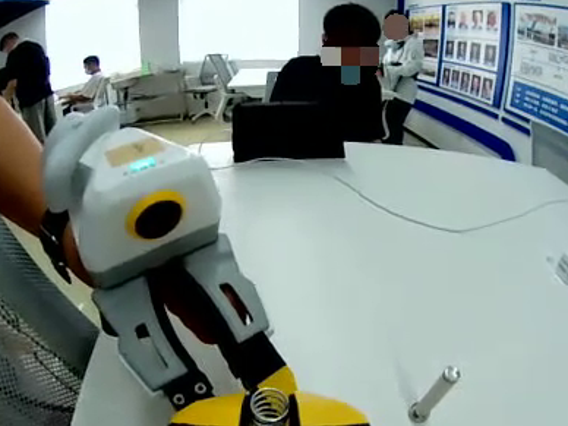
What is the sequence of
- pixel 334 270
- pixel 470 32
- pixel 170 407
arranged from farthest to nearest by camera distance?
pixel 470 32, pixel 334 270, pixel 170 407

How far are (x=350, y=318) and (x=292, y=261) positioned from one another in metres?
0.096

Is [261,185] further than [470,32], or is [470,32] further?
[470,32]

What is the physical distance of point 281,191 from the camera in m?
0.481

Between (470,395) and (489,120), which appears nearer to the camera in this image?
(470,395)

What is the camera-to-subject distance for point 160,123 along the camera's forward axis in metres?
4.424

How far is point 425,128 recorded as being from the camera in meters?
3.674

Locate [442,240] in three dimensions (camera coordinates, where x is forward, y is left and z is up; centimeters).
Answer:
(37.5, -21.3, -3.2)

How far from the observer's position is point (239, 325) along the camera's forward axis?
149 millimetres

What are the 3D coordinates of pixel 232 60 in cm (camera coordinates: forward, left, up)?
(412.5, 73.1, 226.4)

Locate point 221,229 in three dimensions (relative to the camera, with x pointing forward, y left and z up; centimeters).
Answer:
(38.0, 7.7, -2.0)

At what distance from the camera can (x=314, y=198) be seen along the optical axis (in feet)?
1.511

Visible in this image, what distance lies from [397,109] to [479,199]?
1999 mm

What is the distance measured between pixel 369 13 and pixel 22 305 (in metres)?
1.117

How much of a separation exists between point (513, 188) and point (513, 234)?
0.269 meters

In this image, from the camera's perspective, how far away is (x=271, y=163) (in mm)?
586

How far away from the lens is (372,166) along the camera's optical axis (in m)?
0.596

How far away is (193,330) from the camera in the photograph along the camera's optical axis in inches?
7.12

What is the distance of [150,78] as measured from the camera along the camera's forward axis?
13.321ft

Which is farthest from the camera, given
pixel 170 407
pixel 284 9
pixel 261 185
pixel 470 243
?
pixel 284 9

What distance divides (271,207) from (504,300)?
1.073 feet

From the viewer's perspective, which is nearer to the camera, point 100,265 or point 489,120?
point 100,265

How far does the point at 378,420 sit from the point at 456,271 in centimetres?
21.6
